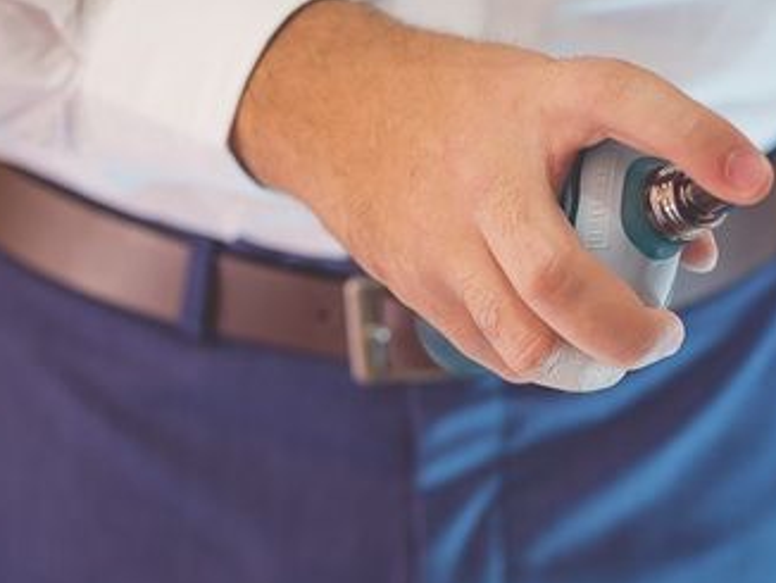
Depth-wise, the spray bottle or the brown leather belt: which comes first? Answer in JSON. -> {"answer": "spray bottle"}
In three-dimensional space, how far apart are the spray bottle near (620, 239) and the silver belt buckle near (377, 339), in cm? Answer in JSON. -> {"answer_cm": 21.3}
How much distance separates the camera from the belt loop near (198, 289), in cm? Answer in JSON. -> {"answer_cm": 81.9}
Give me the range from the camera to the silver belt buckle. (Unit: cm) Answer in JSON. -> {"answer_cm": 80.4}
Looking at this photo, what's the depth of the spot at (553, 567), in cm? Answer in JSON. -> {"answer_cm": 86.5}
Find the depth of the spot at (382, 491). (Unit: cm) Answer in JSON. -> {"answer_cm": 84.1}
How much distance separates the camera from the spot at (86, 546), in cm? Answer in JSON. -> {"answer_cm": 85.4}
